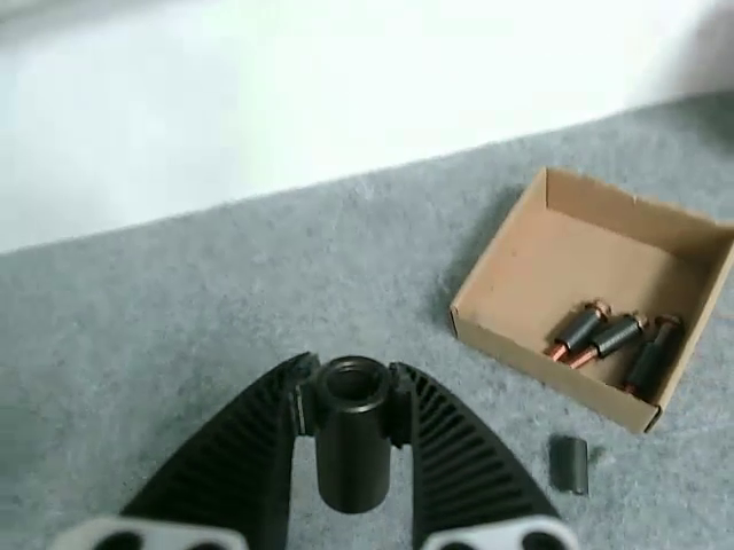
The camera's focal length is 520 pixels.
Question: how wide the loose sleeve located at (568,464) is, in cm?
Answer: roughly 2.5 centimeters

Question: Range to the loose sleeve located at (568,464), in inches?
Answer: The camera is 13.4 inches from the loose sleeve located at (568,464).

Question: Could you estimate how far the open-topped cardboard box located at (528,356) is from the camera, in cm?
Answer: About 36.6 centimeters from the camera.

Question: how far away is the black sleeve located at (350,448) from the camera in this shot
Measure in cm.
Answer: The depth is 11.3 centimeters.

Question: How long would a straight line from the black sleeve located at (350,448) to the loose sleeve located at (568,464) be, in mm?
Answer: 276 millimeters

